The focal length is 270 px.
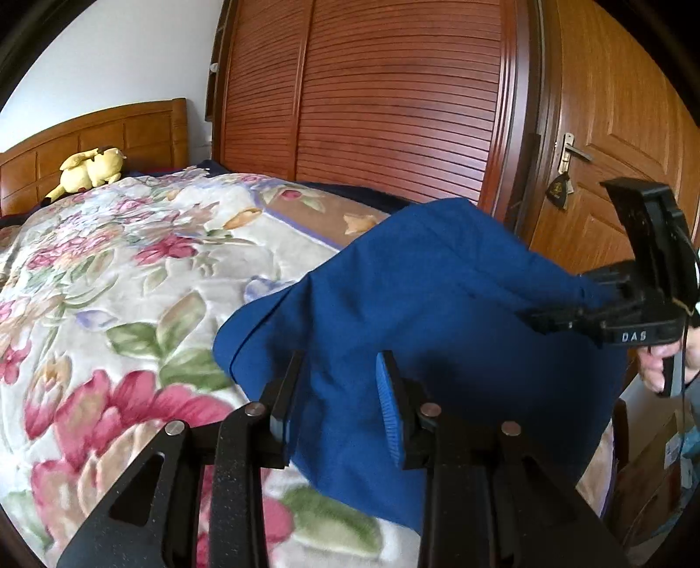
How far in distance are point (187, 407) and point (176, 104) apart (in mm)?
1844

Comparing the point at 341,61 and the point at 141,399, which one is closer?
the point at 141,399

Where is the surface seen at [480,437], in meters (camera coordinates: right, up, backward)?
(0.041, -0.043, -0.065)

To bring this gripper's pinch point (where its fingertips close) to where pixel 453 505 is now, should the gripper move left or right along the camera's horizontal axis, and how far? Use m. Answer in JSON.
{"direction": "right", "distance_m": 0.024}

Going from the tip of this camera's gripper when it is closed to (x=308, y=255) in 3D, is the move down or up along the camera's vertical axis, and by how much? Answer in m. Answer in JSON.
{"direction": "up", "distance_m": 0.097}

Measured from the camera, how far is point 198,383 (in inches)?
8.71

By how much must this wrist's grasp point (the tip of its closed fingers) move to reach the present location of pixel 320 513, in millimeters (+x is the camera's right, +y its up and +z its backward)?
(-15, -117, -9)

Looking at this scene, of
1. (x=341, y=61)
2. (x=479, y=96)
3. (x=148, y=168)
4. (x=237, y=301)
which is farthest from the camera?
(x=148, y=168)

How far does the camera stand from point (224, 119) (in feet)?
3.656

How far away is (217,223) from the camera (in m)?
0.546

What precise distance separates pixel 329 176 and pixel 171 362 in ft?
2.390

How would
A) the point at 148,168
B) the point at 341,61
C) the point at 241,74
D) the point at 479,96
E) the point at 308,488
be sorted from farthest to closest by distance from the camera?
the point at 148,168 > the point at 241,74 > the point at 341,61 > the point at 479,96 > the point at 308,488

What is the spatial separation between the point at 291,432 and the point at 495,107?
0.659 metres

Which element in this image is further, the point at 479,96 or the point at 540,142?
the point at 540,142

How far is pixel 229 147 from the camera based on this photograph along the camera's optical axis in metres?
1.160

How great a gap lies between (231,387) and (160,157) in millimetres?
1656

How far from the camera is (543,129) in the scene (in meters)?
0.664

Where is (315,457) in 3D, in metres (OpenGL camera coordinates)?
(-0.019, -0.115, -0.164)

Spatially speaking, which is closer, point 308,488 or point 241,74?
point 308,488

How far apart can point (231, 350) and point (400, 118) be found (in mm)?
661

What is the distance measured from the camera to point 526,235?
89.2cm

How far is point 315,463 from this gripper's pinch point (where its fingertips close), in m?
0.092

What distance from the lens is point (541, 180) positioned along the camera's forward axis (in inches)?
29.99

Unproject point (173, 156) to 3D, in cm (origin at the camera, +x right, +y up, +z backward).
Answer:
(-103.7, 84.1, -126.5)

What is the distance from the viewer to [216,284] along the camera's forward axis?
0.360 m

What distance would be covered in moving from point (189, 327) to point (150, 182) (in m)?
1.152

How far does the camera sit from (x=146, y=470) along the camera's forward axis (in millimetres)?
47
